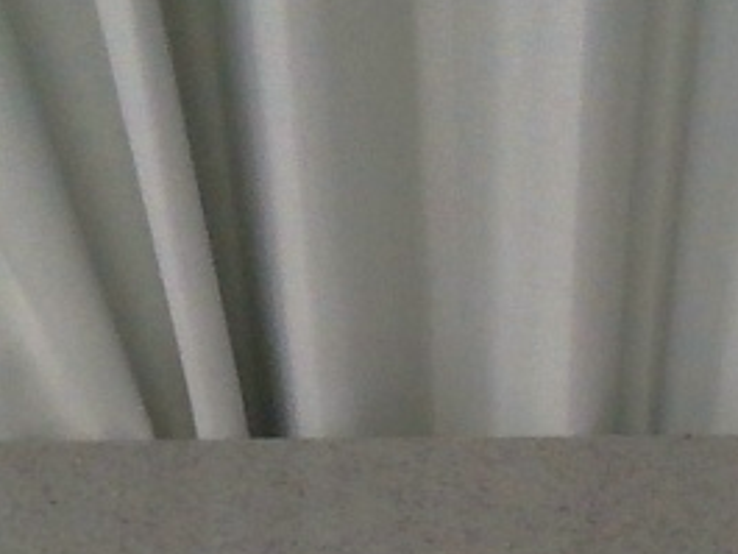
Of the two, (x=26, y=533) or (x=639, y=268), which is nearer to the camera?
(x=26, y=533)

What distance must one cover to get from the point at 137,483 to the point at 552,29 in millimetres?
318

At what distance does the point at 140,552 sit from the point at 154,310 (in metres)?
0.145

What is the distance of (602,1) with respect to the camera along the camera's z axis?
52.1cm

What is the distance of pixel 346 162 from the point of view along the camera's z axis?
0.583m

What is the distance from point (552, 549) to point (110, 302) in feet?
0.908

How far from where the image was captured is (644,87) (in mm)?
570

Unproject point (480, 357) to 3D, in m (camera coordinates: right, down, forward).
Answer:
(0.066, 0.048, 0.656)

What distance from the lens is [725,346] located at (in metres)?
0.626

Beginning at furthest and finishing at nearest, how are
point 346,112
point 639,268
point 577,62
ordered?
point 639,268
point 346,112
point 577,62

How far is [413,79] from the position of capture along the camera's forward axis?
592mm

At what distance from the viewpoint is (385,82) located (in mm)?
581

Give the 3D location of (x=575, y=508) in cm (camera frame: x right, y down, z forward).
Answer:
(10.7, 11.9, 56.0)

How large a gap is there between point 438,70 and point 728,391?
24.9cm

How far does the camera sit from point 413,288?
64.2cm

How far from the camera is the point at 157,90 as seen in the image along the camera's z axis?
21.55 inches

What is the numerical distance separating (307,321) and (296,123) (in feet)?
0.364

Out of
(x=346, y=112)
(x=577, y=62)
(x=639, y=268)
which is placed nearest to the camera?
(x=577, y=62)

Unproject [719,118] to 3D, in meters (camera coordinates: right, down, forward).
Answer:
(0.185, -0.083, 0.582)

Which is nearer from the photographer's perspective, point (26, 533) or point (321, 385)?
point (26, 533)

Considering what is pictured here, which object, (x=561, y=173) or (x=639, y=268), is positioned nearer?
(x=561, y=173)

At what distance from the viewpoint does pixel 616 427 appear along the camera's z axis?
2.151 ft

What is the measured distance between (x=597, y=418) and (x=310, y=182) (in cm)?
21.6
